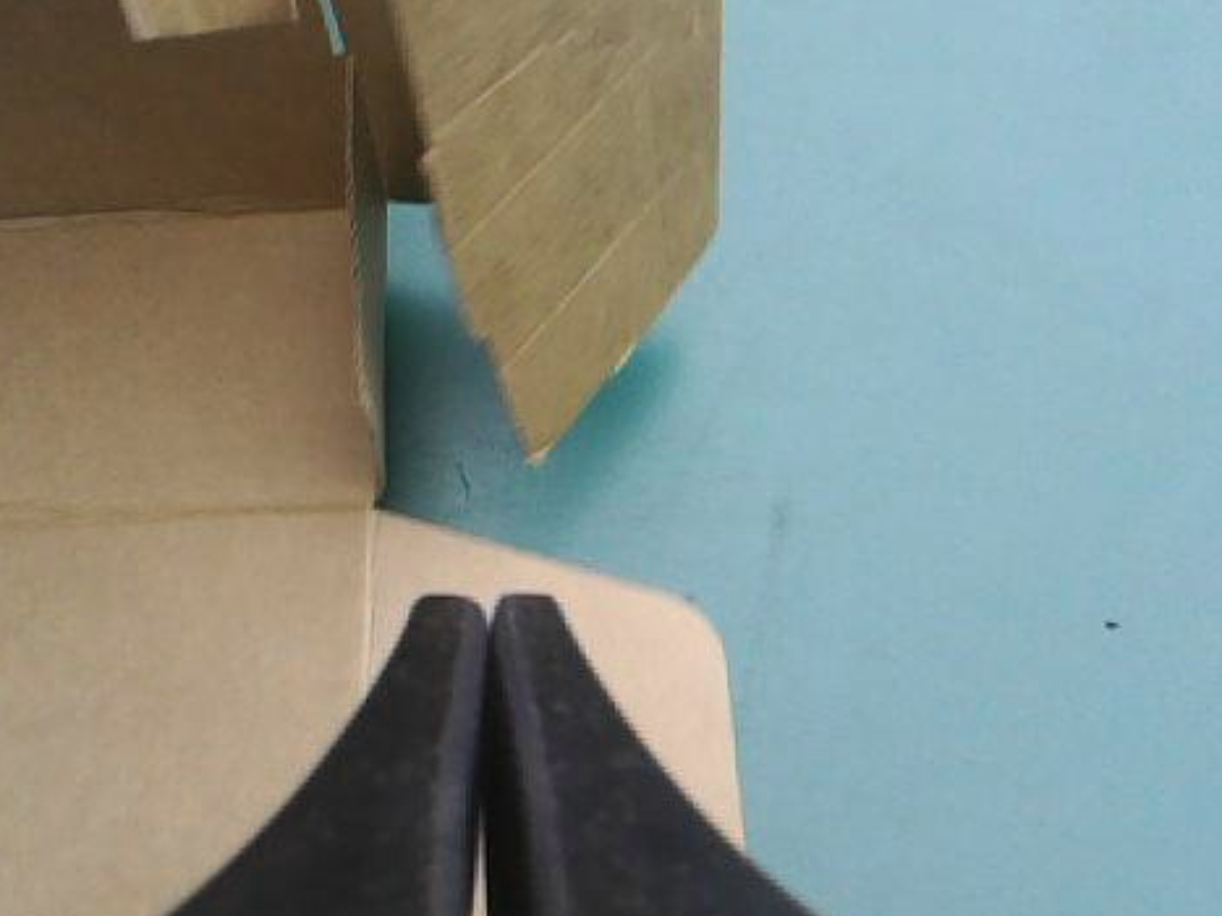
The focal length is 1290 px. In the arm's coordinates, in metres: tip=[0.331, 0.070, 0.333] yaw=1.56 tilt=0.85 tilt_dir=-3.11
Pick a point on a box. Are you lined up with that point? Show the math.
Box: at (22, 571)
Going straight down, the gripper lands at: (503, 908)
Offset right in the picture ≈ -0.144 m
Offset up in the picture ≈ 0.090 m
Picture right, in the arm's axes = (cos(yaw), sin(yaw)) = (cos(1.56), sin(1.56)) = (0.011, 1.000)
Picture up, in the arm's axes = (-sin(yaw), cos(yaw)) = (-1.000, 0.011)
Move = offset right × picture right + offset up × picture up = -0.144 × (0.011, 1.000) + 0.090 × (-1.000, 0.011) = (-0.092, -0.143) m
New position = tip + move = (0.331, 0.070) + (-0.092, -0.143) = (0.239, -0.073) m
Distance to move = √((-0.092)² + (-0.143)²) = 0.170 m
Lined up (within 0.02 m)? 0.170 ≥ 0.02, so no
